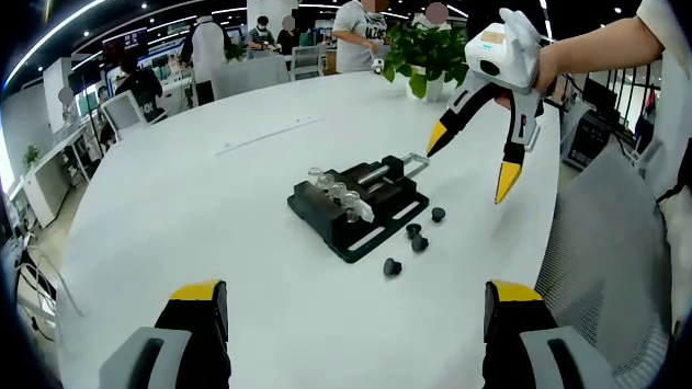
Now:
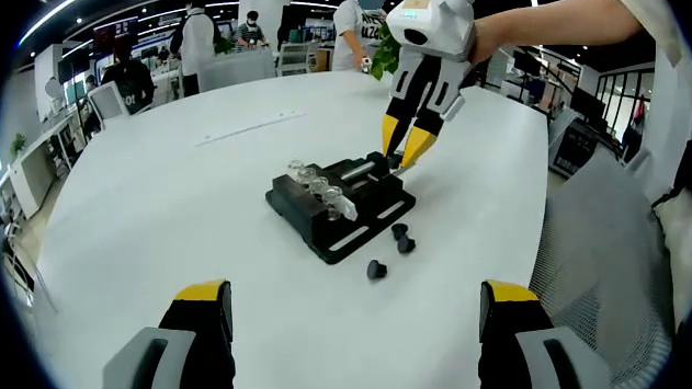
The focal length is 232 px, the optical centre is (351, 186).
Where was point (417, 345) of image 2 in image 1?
[429, 337]
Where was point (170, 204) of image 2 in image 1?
[194, 210]
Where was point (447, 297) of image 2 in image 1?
[458, 293]
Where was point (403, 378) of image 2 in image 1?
[415, 368]
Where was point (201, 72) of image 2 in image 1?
[215, 80]
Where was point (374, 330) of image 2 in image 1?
[389, 323]
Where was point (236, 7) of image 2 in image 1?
[244, 12]
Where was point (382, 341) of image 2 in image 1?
[396, 333]
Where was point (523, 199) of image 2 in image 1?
[534, 197]
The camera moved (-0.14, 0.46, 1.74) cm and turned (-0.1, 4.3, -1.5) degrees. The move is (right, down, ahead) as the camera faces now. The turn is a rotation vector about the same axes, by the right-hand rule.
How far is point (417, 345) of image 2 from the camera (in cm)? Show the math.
Match in image 1: (429, 337)
Lens distortion: too large to triangulate
Depth by eye ≈ 14.8 cm
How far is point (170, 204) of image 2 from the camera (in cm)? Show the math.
Match in image 1: (194, 210)
Lens distortion: too large to triangulate
Depth by eye ≈ 25.7 cm
